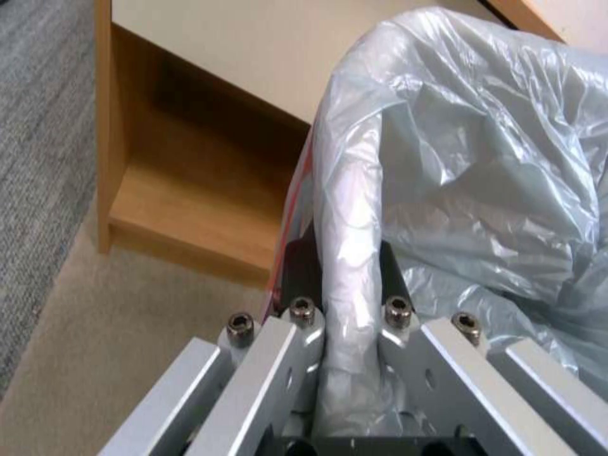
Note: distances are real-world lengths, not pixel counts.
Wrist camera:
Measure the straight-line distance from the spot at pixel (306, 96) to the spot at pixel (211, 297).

294 mm

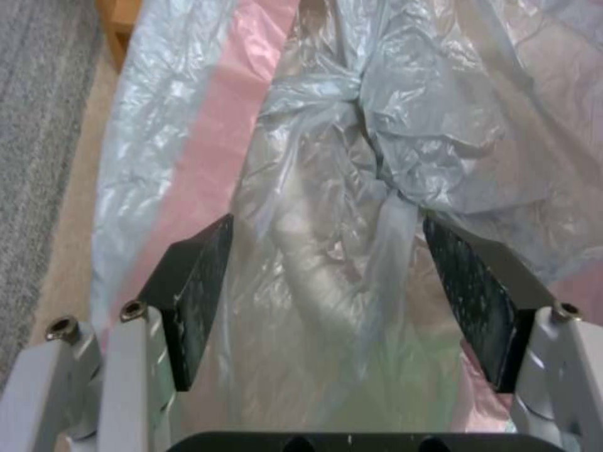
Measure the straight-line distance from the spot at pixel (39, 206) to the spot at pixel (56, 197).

19 mm

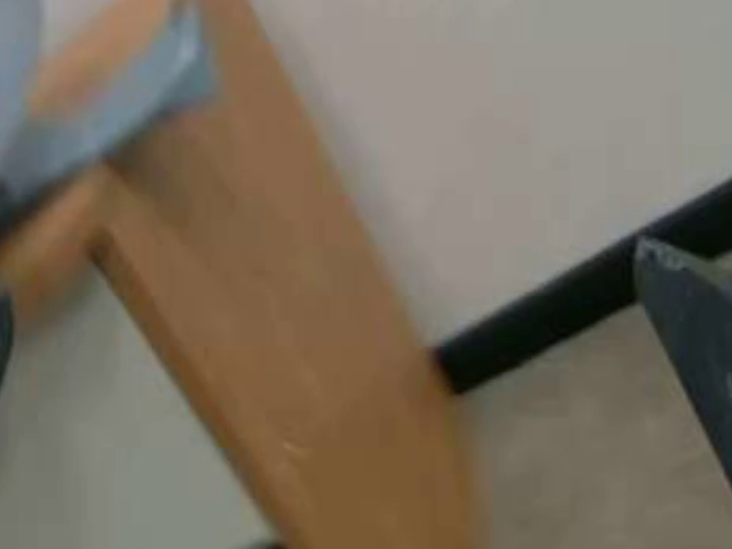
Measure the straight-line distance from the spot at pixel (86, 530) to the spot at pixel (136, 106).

178 mm

